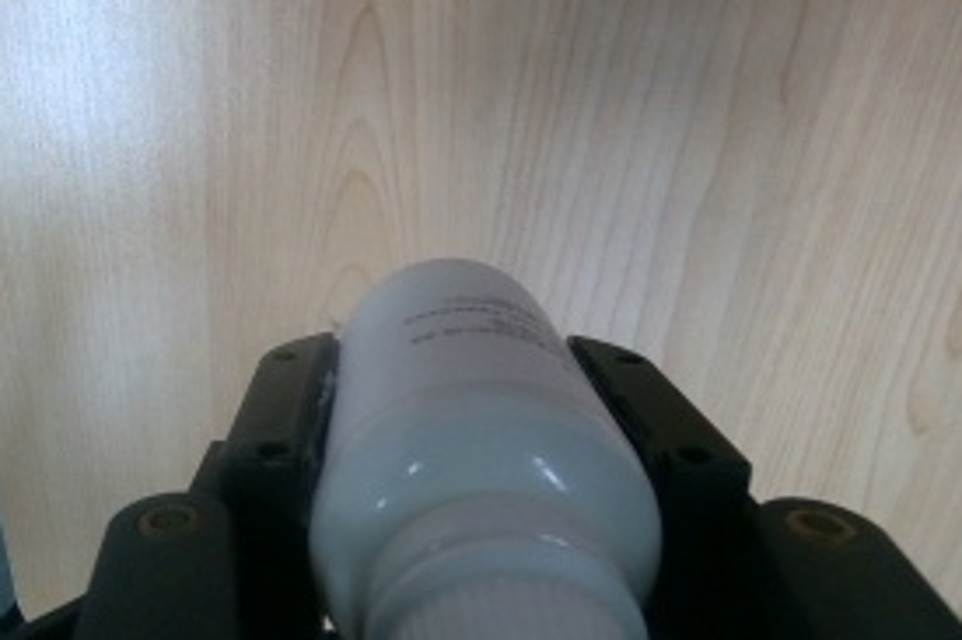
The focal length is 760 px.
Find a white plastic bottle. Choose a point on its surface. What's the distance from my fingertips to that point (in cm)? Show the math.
Where the fingertips would meet: at (432, 425), depth ~ 11.2 cm
White plastic bottle: at (484, 508), depth ~ 6.9 cm
Ahead = object depth - fingertip depth = 6.9 - 11.2 = -4.3 cm
Right of the fingertips ~ 0.1 cm
Down from the fingertips ~ 0.4 cm
Distance = sqrt(ahead**2 + right**2 + down**2) = sqrt((-4.3)**2 + 0.1**2 + 0.4**2) = 4.3 cm
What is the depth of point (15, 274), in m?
0.23
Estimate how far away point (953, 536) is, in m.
0.32
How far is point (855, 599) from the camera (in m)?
0.06
